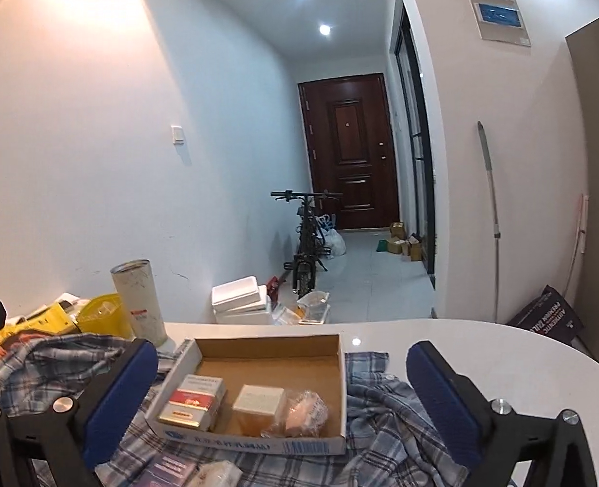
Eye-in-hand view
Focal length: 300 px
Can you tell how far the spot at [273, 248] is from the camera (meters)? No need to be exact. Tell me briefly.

2.5 metres or so.

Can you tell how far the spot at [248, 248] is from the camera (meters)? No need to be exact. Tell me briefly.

2.0 metres or so.

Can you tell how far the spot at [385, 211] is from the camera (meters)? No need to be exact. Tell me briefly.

4.0 metres or so.

